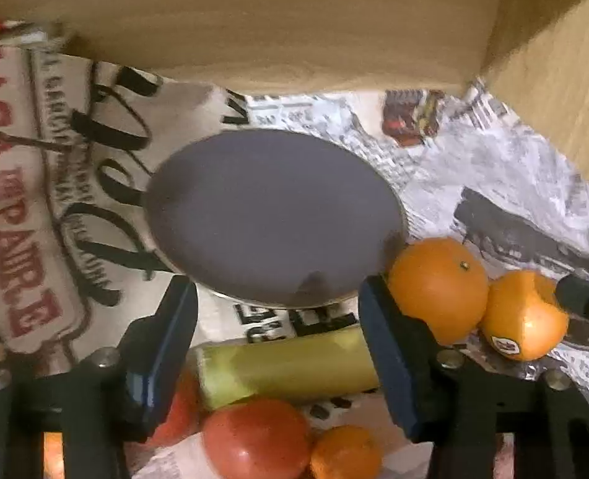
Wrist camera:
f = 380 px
How far away does the dark grey plate located at 272,221 sit from the point where this was shot? Roughly is fine.
=> Roughly 11 in.
the depth at the small tangerine located at 345,459? Roughly is fine.
=> Around 6 in.
how much further is pixel 65,130 than the red tomato located at 256,440 from the cam
Roughly is fine.
=> Something like 3 in.
What's the range from the camera to pixel 507,84? Roughly is fine.
=> About 16 in from the camera.
Is pixel 570,97 nearer than 21 in to the camera or not? Answer yes or no.
=> yes
